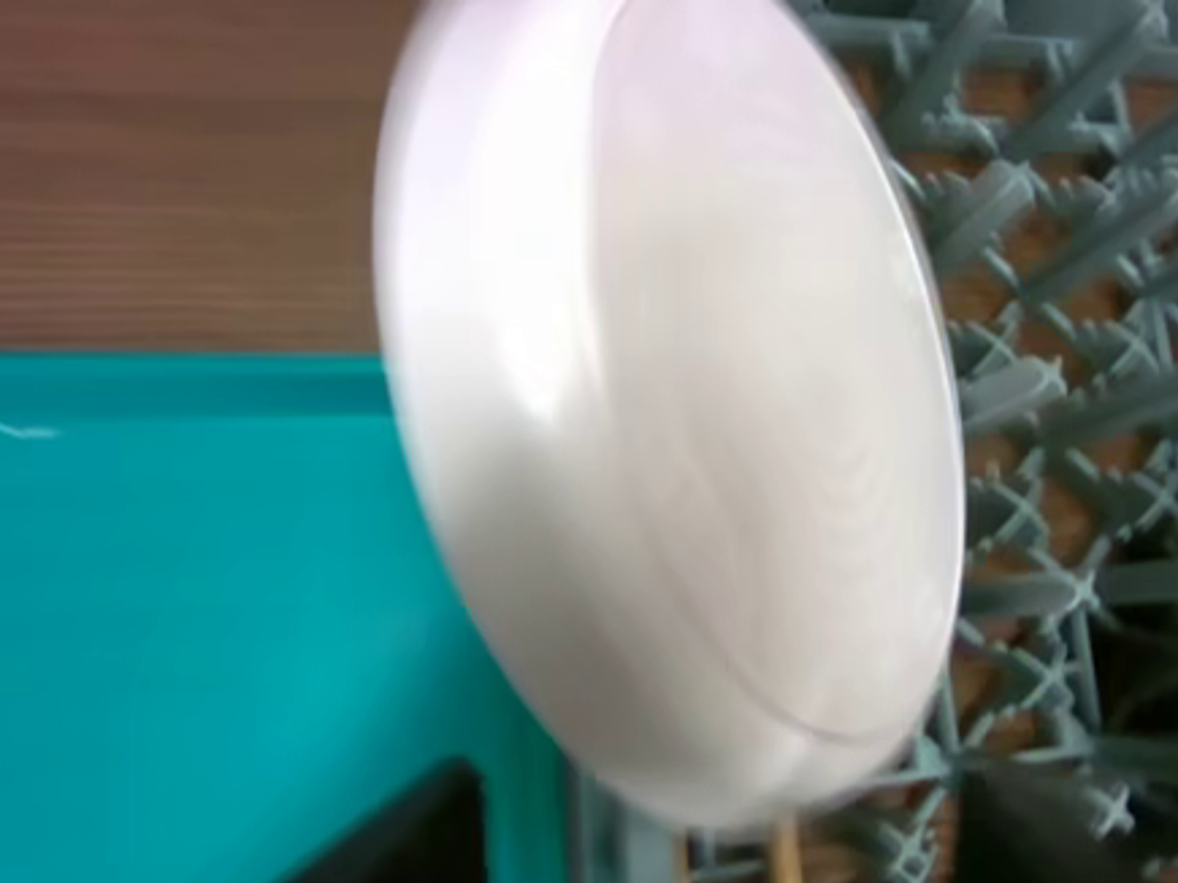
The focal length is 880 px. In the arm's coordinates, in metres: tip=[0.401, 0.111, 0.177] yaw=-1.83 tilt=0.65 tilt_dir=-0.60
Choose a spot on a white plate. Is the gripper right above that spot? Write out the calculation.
White plate: pixel (672, 407)
Spot straight below the gripper: (657, 761)
Error right in the image ≈ -0.002 m
Error up in the image ≈ 0.049 m
Image right, in the arm's axes = (cos(yaw), sin(yaw)) = (cos(-1.83), sin(-1.83)) = (-0.256, -0.967)
Image up, in the arm's axes = (-sin(yaw), cos(yaw)) = (0.967, -0.256)
Move = error right × image right + error up × image up = -0.002 × (-0.256, -0.967) + 0.049 × (0.967, -0.256) = (0.048, -0.011) m
Target = tip + move = (0.401, 0.111) + (0.048, -0.011) = (0.449, 0.100) m
Length of the move = √(0.048² + (-0.011)²) = 0.049 m
Lined up (within 0.02 m)? 0.049 ≥ 0.02, so no
